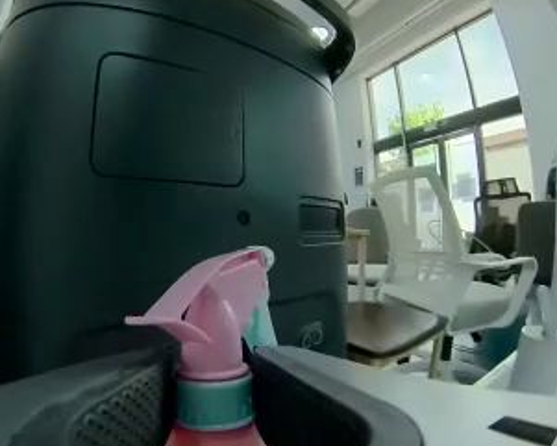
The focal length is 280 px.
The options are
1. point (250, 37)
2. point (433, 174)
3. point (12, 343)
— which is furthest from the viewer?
point (433, 174)

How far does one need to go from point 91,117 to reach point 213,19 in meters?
0.19

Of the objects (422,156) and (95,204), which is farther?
(422,156)

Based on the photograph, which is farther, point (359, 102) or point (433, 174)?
point (359, 102)

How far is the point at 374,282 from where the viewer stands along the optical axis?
4.620 ft

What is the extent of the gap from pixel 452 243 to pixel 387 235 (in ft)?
1.38

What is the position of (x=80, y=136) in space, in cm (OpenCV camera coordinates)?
(-16.4, -7.6, 19.2)

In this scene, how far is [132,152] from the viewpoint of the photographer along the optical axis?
0.22m

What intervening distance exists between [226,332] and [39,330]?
0.666ft

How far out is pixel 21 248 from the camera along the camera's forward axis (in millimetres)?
165

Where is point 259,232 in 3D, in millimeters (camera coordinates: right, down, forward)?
(-20, 10, 312)

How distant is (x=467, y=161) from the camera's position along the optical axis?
502.5cm

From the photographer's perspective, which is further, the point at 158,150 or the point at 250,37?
the point at 250,37

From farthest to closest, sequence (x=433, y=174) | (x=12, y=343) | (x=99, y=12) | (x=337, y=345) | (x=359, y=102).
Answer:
(x=359, y=102)
(x=433, y=174)
(x=337, y=345)
(x=99, y=12)
(x=12, y=343)

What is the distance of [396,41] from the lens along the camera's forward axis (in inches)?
211.52

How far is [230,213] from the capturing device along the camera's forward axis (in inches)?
11.23

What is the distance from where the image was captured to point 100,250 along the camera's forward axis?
0.661ft

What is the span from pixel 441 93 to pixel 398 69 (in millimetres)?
1255

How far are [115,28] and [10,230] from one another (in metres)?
0.22

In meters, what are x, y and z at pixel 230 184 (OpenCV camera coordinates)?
(-0.049, -0.041, 0.286)

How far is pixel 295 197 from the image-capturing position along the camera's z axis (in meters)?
0.35

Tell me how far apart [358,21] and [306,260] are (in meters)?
7.14

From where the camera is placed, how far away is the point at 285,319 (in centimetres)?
34.0
